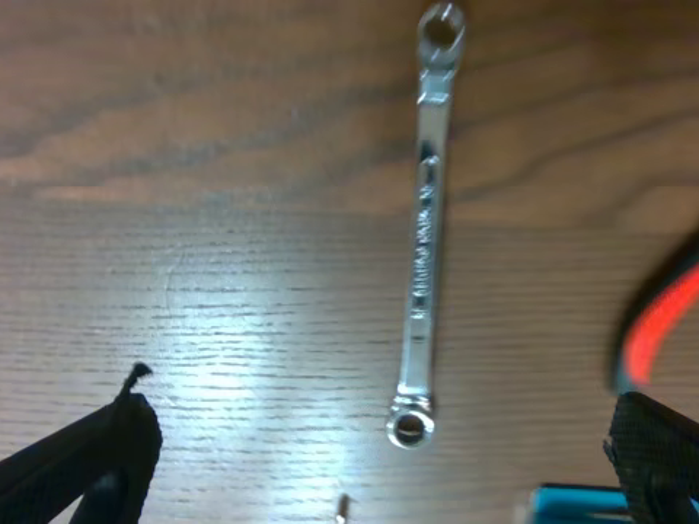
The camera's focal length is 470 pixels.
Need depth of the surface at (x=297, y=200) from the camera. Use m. I'd say 0.180 metres.
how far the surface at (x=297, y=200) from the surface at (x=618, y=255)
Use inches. About 4.9 inches, straight-line.
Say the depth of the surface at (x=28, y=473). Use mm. I'd estimate 67 millimetres.
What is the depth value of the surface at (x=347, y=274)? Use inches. 7.3 inches from the camera.
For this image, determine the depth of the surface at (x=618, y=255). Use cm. Maybe 17.2 centimetres.
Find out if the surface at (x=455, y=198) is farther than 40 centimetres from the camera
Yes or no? no
